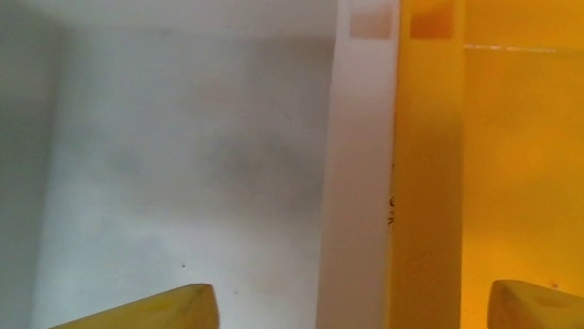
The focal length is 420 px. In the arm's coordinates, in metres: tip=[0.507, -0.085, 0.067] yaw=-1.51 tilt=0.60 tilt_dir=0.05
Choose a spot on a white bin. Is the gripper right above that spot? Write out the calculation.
White bin: at (191, 158)
Going straight down, the gripper lands at: (353, 301)
Offset right in the picture ≈ -0.054 m
Offset up in the picture ≈ 0.038 m
Picture right, in the arm's axes = (cos(yaw), sin(yaw)) = (cos(-1.51), sin(-1.51)) = (0.061, -0.998)
Picture up, in the arm's axes = (-sin(yaw), cos(yaw)) = (0.998, 0.061)
Move = offset right · picture right + offset up · picture up = -0.054 · (0.061, -0.998) + 0.038 · (0.998, 0.061) = (0.035, 0.056) m
New position = tip + move = (0.507, -0.085) + (0.035, 0.056) = (0.542, -0.029) m
Distance to move = √(0.035² + 0.056²) = 0.066 m
Lined up (within 0.02 m)? 0.066 ≥ 0.02, so no
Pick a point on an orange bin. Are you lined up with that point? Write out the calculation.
Orange bin: at (567, 158)
Going straight down, the gripper lands at: (353, 301)
Offset right in the picture ≈ 0.073 m
Offset up in the picture ≈ 0.036 m
Picture right, in the arm's axes = (cos(yaw), sin(yaw)) = (cos(-1.51), sin(-1.51)) = (0.061, -0.998)
Picture up, in the arm's axes = (-sin(yaw), cos(yaw)) = (0.998, 0.061)
Move = offset right · picture right + offset up · picture up = 0.073 · (0.061, -0.998) + 0.036 · (0.998, 0.061) = (0.040, -0.071) m
New position = tip + move = (0.507, -0.085) + (0.040, -0.071) = (0.547, -0.156) m
Distance to move = √(0.040² + (-0.071)²) = 0.081 m
Lined up (within 0.02 m)? 0.081 ≥ 0.02, so no
